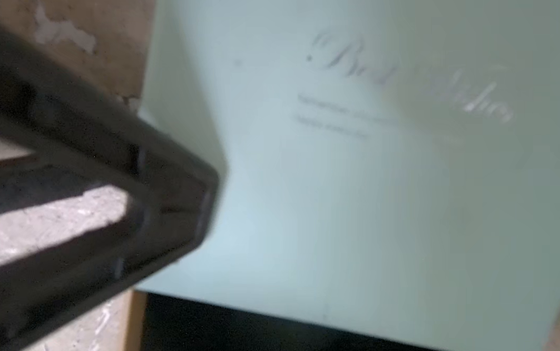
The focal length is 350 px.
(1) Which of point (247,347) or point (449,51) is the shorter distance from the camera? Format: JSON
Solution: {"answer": "point (449,51)"}
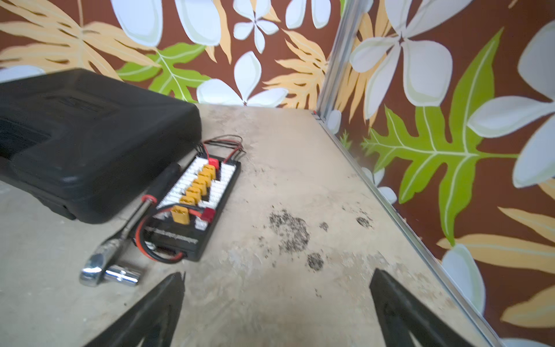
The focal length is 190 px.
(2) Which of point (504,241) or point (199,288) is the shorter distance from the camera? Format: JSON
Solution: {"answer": "point (199,288)"}
